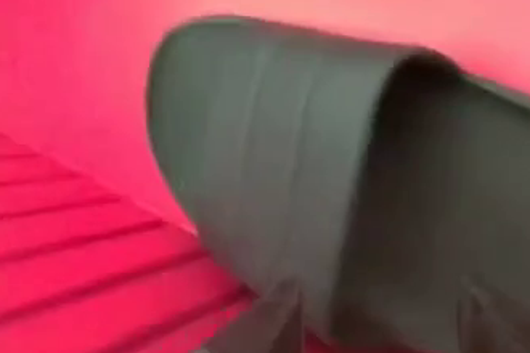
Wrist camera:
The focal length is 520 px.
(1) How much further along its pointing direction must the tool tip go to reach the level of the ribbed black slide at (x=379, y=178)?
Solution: 3.7 inches
